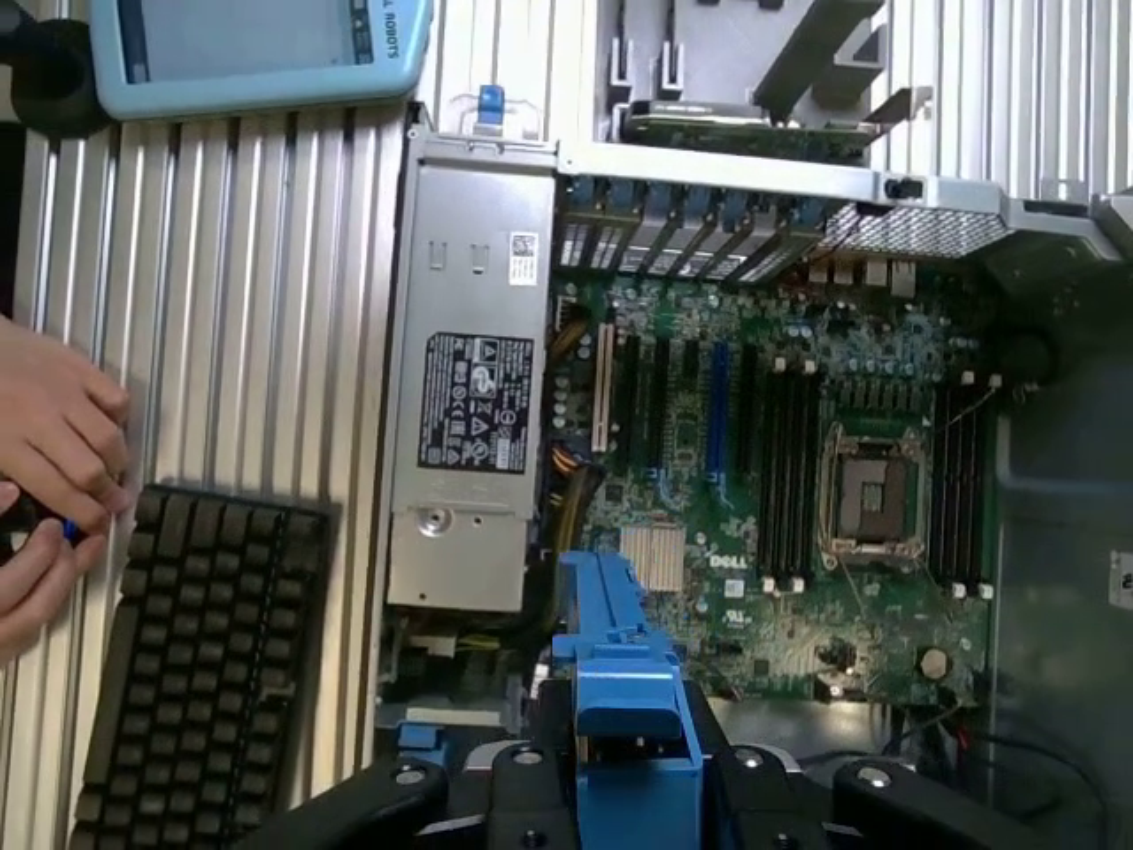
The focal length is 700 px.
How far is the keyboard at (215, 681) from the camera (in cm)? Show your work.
Real size ≈ 12.1 cm
Edge pixels: (107, 660), (294, 697)
Apparent size = √((294 - 107)² + (697 - 660)²) = 191 px
Depth = focal length · real size / apparent size = 700 · 12.1 / 191 = 44.3 cm
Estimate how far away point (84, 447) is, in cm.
44.1
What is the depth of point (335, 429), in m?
0.490
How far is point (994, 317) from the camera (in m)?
0.497
